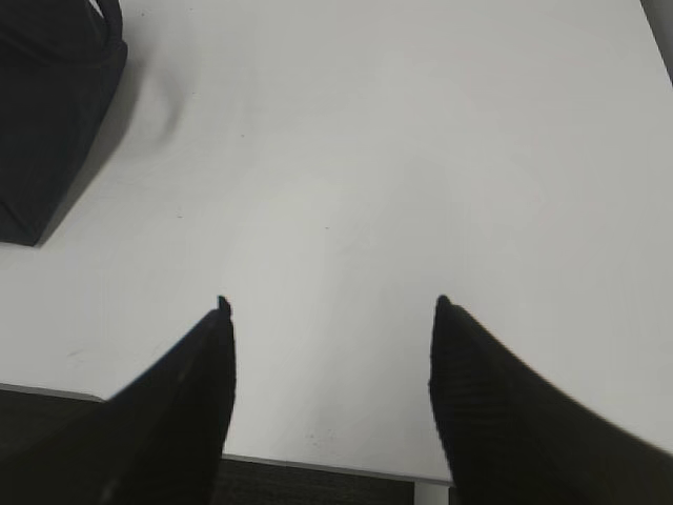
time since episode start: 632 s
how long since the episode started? 632 s
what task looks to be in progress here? unclear, nothing is being held
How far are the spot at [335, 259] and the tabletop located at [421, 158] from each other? 5.0in
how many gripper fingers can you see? two
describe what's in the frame A mostly bare white tabletop with a dark fabric item at the upper left and two dark, blurry gripper fingers at the bottom.
